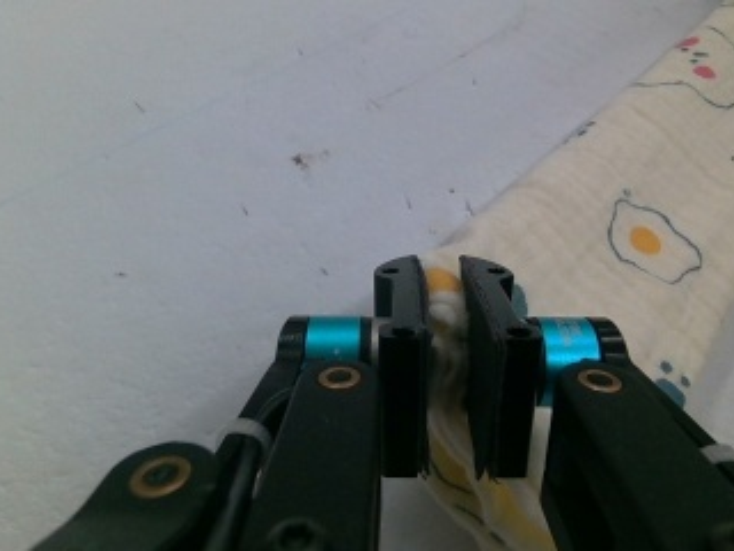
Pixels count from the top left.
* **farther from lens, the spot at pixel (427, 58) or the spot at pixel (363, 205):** the spot at pixel (427, 58)
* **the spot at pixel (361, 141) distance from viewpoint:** 17.5 cm
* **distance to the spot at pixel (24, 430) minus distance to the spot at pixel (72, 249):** -2.5 cm
